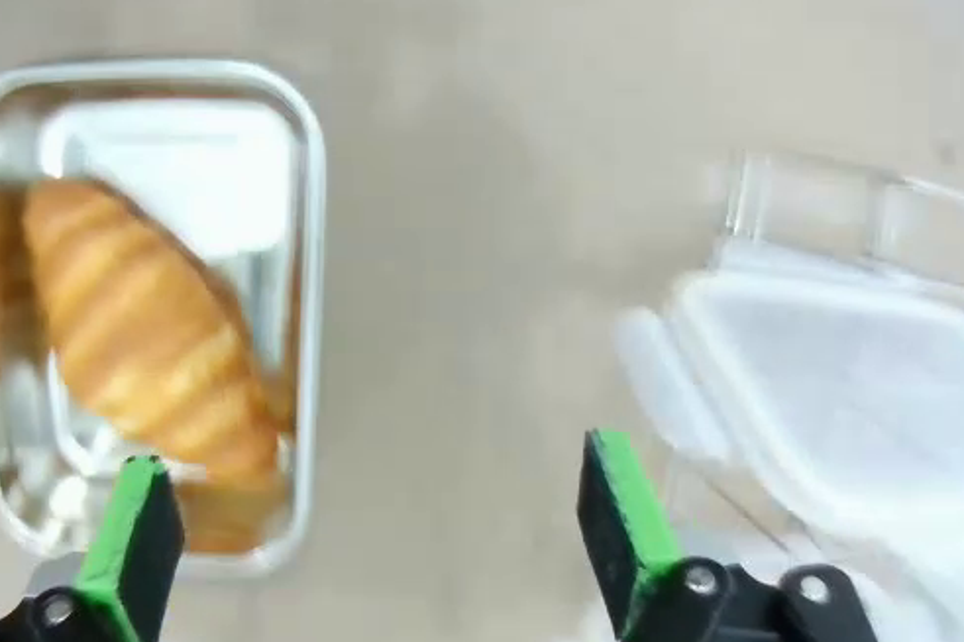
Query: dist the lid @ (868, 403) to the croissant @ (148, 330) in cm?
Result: around 25 centimeters
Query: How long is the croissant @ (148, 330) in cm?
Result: around 11 centimeters
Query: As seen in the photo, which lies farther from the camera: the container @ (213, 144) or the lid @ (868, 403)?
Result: the container
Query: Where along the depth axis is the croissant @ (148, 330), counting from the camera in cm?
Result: around 24 centimeters
